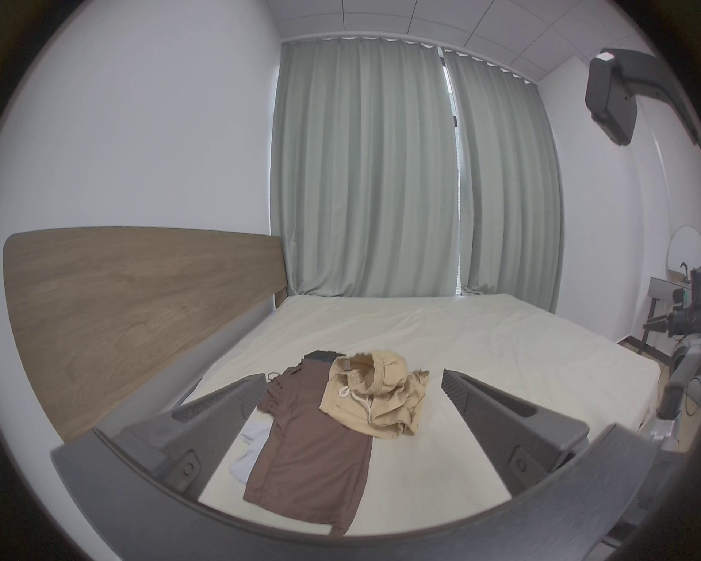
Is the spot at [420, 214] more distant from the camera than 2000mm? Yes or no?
no

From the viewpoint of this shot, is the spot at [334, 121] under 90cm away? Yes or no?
no

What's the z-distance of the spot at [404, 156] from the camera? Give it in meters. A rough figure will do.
1.27m

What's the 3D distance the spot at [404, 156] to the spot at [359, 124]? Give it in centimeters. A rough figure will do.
44cm

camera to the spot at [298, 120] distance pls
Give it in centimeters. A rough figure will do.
120cm

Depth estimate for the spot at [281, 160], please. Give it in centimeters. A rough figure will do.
125cm

